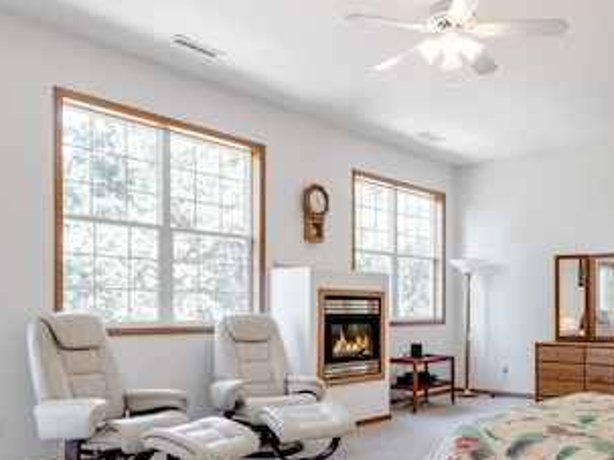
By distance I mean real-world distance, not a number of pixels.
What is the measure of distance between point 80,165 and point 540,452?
154 inches

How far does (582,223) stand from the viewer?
7701 mm

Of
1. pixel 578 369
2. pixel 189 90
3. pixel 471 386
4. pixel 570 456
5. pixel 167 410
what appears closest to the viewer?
pixel 570 456

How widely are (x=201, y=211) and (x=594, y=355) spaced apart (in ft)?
14.1

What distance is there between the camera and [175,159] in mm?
5938

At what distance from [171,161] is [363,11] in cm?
231

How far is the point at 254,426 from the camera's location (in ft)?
15.9

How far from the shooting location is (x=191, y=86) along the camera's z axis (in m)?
5.91

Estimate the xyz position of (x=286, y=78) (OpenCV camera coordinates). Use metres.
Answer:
(-0.15, -1.27, 5.75)

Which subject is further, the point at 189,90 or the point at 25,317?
the point at 189,90

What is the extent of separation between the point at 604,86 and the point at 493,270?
3.46 m

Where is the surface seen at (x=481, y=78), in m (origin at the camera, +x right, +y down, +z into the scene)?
(1.45, -1.26, 5.54)

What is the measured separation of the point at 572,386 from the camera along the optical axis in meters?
7.17

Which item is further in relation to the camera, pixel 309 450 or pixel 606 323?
pixel 606 323

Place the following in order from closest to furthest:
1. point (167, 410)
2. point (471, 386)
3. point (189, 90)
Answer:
point (167, 410) → point (189, 90) → point (471, 386)

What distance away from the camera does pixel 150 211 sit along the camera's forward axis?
5756mm

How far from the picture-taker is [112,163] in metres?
5.53

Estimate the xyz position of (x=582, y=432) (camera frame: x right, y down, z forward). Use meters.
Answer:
(1.26, 0.93, 3.04)

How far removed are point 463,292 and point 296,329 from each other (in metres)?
3.42

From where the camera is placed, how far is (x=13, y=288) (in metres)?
4.80

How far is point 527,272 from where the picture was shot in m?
8.16

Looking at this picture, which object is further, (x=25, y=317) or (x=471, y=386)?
(x=471, y=386)

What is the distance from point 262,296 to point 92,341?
6.34 feet
